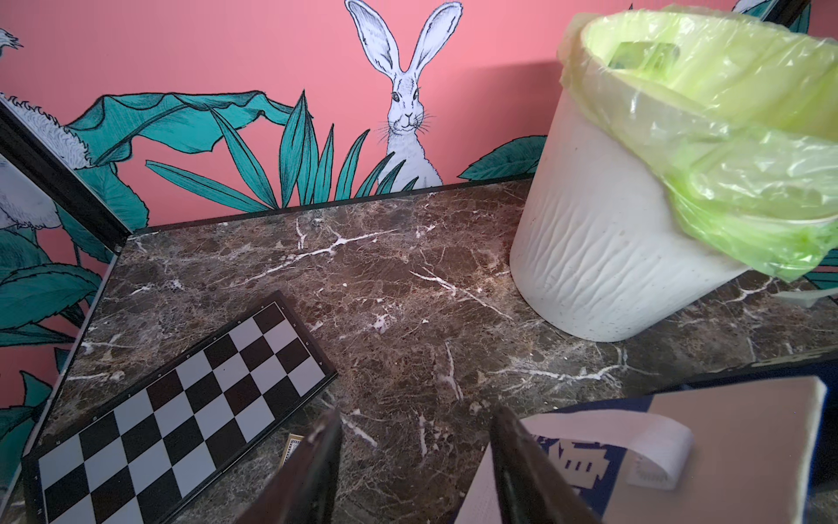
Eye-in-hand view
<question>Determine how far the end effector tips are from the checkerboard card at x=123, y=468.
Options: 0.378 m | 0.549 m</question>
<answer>0.378 m</answer>
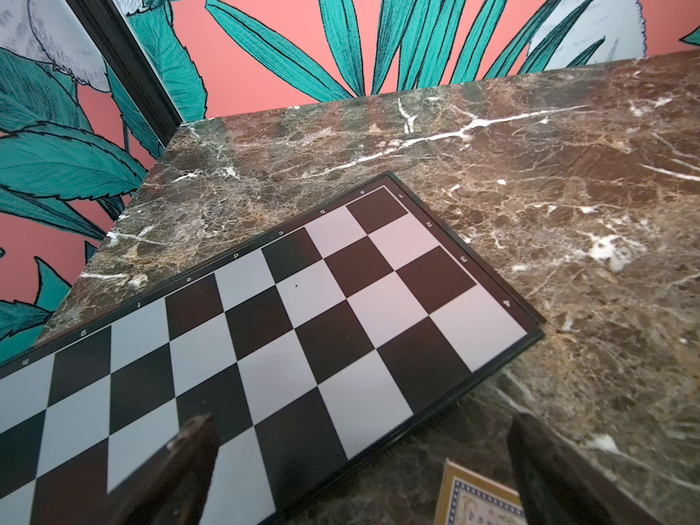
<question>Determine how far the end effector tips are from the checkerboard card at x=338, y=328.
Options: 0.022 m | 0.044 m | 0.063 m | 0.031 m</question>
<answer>0.063 m</answer>
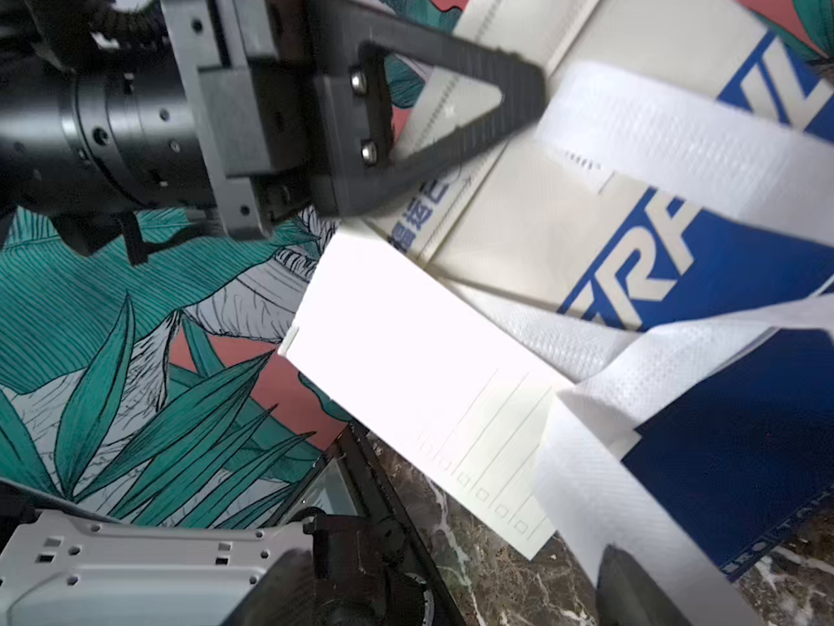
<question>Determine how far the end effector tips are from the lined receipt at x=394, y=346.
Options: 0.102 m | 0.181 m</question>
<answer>0.102 m</answer>
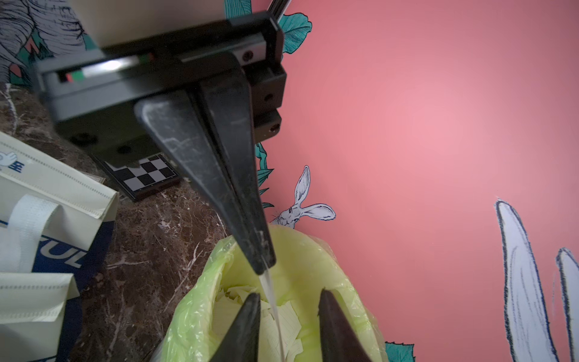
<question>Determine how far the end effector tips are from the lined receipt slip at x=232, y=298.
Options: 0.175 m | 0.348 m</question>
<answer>0.348 m</answer>
